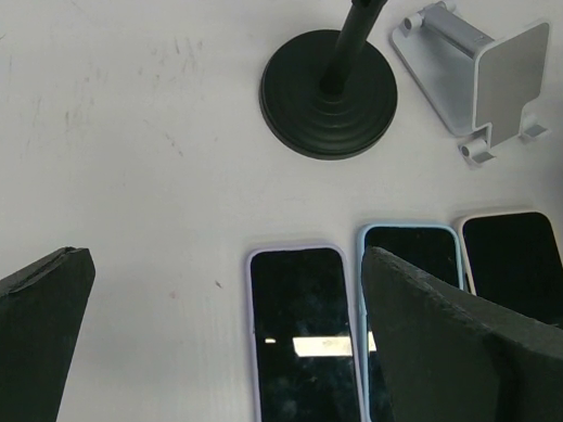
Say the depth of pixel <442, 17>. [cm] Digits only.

39.3

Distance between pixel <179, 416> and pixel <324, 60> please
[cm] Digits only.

29.9

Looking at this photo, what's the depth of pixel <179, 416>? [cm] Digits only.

33.6

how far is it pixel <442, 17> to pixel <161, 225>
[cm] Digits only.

28.2

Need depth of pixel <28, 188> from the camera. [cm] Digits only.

36.5

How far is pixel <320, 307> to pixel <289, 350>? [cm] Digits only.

3.9

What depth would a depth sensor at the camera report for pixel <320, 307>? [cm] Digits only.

35.3

